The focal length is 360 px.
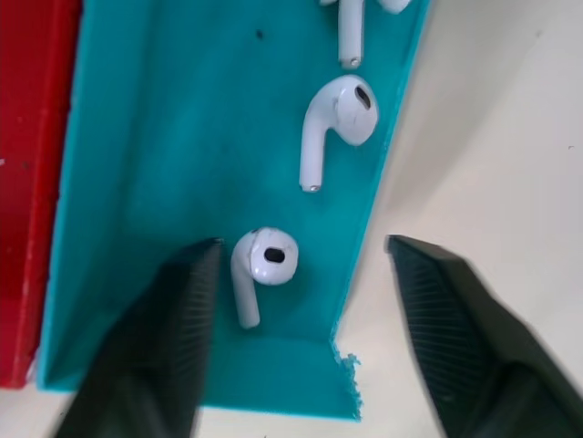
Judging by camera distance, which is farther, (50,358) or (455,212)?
(455,212)

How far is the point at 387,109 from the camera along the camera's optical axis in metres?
0.111

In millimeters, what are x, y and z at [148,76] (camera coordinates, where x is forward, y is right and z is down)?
(98, -38, -39)

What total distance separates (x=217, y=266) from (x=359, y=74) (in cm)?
7.0

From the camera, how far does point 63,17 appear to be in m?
0.078

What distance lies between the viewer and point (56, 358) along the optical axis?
0.082m

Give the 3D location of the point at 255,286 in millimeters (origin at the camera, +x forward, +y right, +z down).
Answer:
(116, -10, 22)

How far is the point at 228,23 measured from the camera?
0.329 feet

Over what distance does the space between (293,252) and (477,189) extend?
0.073 metres

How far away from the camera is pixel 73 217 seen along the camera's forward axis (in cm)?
7.6

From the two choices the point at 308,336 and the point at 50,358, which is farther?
the point at 308,336

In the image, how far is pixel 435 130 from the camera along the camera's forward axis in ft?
0.395

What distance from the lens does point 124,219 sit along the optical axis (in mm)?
105

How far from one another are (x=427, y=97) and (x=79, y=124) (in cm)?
10.0

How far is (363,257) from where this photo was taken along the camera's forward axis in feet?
0.411

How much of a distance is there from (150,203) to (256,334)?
0.055 m

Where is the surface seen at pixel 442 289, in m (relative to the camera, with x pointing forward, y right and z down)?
(0.072, 0.032, 0.014)

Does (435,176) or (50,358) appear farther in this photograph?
(435,176)

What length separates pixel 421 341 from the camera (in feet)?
0.265

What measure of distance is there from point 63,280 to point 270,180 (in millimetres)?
60

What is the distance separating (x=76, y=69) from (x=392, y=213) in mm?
98
